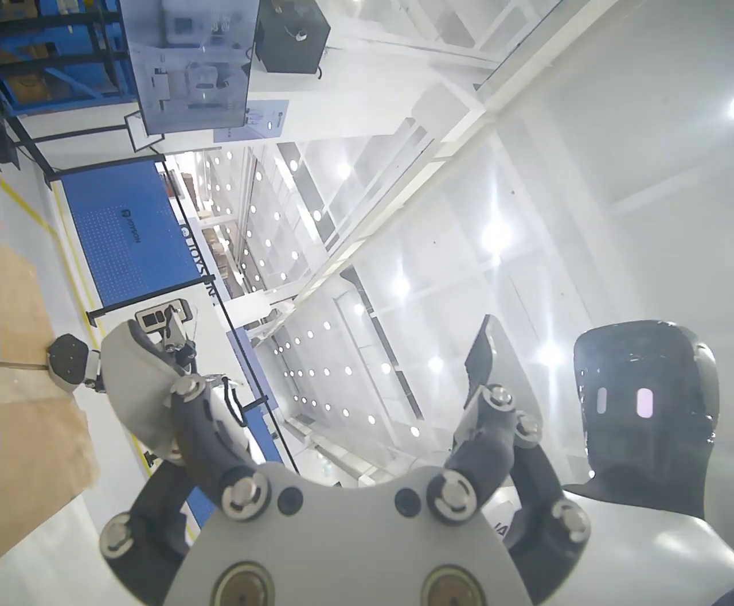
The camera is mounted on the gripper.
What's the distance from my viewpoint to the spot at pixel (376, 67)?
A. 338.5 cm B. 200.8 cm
A
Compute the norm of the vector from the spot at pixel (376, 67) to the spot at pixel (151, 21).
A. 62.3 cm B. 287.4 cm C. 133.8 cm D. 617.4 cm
B
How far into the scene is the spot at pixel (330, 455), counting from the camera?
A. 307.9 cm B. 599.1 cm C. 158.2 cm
B
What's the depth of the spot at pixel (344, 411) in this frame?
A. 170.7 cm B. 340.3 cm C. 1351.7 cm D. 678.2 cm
D
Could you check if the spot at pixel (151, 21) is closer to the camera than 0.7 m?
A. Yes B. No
B
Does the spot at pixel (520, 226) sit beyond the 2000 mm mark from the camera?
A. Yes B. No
A
